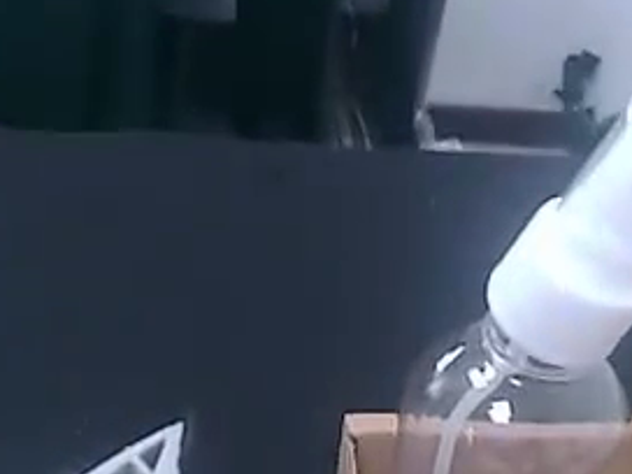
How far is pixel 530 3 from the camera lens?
1542mm

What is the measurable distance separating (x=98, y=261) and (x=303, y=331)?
0.265 ft

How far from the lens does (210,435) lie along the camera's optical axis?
0.316m

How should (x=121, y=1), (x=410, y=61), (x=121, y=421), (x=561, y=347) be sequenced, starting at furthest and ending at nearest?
(x=410, y=61), (x=121, y=1), (x=121, y=421), (x=561, y=347)

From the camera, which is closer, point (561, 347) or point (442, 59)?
point (561, 347)

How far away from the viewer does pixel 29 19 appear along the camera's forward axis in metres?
0.692

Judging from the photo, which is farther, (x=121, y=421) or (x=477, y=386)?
(x=121, y=421)

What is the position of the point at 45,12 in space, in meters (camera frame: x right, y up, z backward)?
(-0.175, 0.145, -0.692)

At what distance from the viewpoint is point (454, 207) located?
1.447 ft

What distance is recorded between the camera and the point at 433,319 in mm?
378

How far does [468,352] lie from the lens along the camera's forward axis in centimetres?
18.7

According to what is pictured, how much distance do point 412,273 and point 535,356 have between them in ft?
0.757

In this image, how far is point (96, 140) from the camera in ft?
1.487

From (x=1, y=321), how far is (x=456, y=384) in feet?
0.685

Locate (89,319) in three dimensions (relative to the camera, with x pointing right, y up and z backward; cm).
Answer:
(-7.6, -2.8, -35.5)

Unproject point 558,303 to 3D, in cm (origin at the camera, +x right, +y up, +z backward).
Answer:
(3.7, -1.0, -15.9)

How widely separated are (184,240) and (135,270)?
2.7cm

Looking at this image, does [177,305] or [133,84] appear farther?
[133,84]

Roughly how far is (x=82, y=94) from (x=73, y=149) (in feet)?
0.980

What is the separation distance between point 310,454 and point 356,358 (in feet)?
0.162

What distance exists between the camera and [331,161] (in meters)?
0.461

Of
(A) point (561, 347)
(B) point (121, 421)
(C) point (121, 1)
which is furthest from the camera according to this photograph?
(C) point (121, 1)

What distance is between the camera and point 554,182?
0.469m
